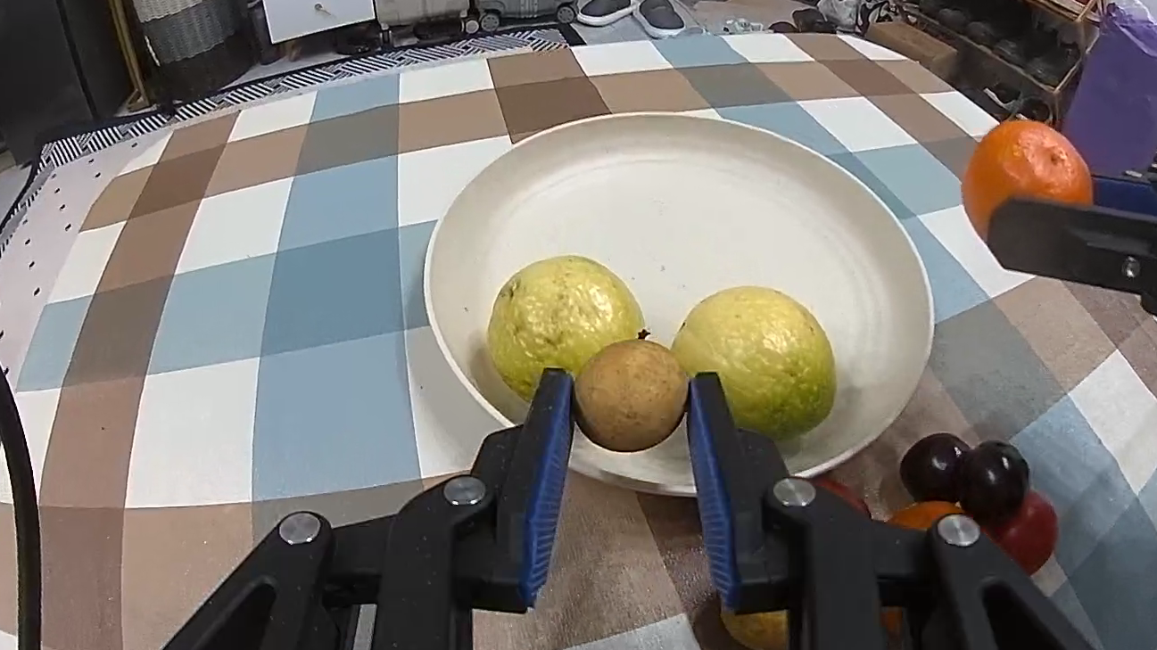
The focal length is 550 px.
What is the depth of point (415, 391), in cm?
20.3
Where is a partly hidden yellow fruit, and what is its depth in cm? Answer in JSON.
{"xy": [753, 631], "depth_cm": 12.5}
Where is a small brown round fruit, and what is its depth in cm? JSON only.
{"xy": [632, 406], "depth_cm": 12.1}
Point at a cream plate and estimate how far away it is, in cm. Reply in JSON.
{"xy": [717, 211], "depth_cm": 28.7}
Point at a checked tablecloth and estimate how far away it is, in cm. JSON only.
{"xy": [289, 309], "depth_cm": 22.6}
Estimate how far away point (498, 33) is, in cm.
176.0
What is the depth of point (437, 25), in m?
1.681
